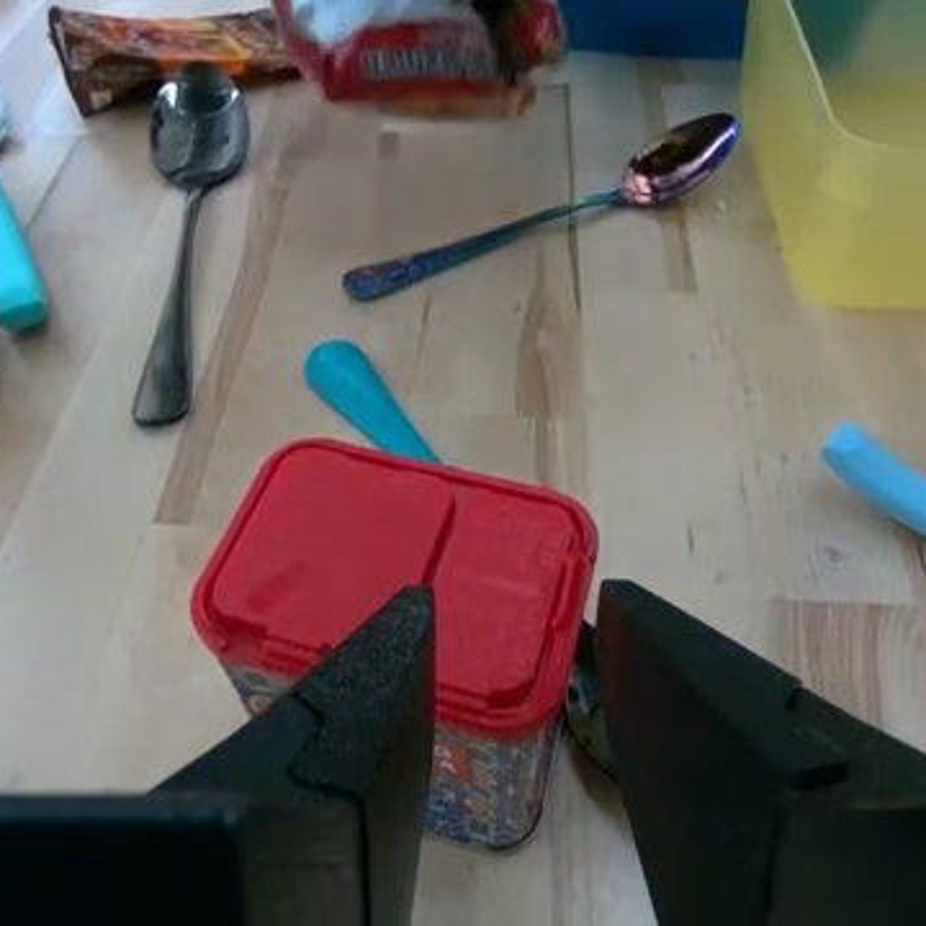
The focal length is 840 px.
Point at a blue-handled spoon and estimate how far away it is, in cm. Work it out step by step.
Position in the image: (682, 155)
Edge pixels: (364, 300), (736, 136)
Span in pixels = sqrt((736 - 364)^2 + (300 - 136)^2) = 407 px
Real span ≈ 16.5 cm
Depth = focal length * real span / span in pixels = 840 * 16.5 / 407 = 34.1 cm
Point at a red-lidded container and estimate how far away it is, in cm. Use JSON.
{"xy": [363, 523], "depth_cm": 14.9}
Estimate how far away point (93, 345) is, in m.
0.301
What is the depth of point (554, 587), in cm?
14.0
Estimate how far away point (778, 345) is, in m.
0.288
